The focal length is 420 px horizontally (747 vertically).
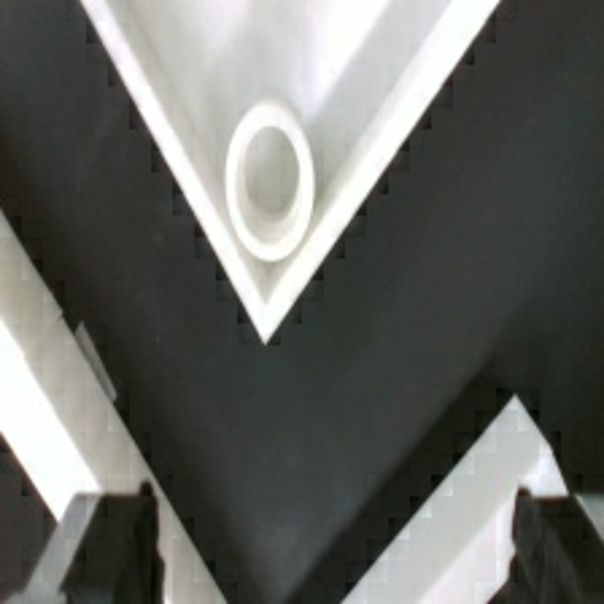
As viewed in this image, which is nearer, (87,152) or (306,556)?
(87,152)

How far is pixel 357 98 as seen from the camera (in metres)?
0.18

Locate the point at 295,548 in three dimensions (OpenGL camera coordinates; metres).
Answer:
(-0.006, -0.072, -0.217)

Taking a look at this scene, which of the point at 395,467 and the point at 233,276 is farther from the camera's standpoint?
the point at 395,467

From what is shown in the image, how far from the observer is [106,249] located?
0.19m

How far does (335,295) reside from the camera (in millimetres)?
196

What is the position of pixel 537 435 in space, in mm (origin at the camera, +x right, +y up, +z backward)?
(101, -34, -187)

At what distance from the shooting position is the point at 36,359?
0.573 feet

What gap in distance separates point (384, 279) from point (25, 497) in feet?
0.60

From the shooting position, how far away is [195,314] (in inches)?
7.66

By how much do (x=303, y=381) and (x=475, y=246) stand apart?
0.284 feet

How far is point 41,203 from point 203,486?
0.10 m

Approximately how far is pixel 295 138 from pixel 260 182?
0.090ft

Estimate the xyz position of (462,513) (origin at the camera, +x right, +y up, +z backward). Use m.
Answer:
(0.070, -0.055, -0.192)

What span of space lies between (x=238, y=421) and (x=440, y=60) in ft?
0.41

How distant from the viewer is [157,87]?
16.6 centimetres

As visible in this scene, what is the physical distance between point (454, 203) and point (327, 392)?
0.248ft

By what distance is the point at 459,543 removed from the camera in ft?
0.62

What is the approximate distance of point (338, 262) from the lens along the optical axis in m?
0.19

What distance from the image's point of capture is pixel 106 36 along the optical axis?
159mm
